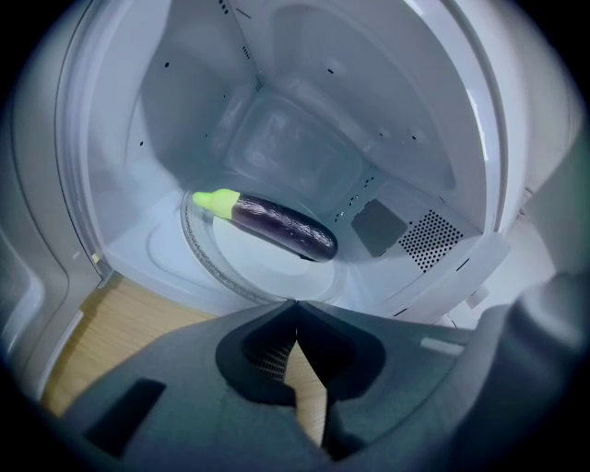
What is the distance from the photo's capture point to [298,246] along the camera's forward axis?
6.28 inches

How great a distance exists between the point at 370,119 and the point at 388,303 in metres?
0.247

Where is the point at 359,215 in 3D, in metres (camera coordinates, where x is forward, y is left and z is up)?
(0.263, -0.129, 0.037)

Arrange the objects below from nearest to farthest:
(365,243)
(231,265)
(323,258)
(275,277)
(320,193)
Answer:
(231,265) < (275,277) < (323,258) < (365,243) < (320,193)

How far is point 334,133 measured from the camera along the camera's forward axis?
0.227 metres

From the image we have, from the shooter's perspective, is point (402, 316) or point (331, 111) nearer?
point (402, 316)

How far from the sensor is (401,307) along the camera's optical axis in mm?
141

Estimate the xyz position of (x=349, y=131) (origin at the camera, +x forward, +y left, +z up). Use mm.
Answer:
(205, -96, 182)

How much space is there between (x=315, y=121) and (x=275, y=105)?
0.079m

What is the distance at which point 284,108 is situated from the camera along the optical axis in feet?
0.653

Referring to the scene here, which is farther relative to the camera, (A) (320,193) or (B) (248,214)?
(A) (320,193)

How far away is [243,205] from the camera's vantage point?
122 millimetres

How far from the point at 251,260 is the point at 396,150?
0.794 feet

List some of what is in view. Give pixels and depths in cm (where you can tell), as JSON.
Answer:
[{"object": "eggplant", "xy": [284, 229], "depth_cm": 15.1}, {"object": "glass turntable", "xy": [222, 267]}, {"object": "pale yellow-green cap", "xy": [217, 200], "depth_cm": 11.5}]

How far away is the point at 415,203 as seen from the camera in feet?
0.547

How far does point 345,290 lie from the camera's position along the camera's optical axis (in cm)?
17.7

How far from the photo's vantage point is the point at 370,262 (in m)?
0.199

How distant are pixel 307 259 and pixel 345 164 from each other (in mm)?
229
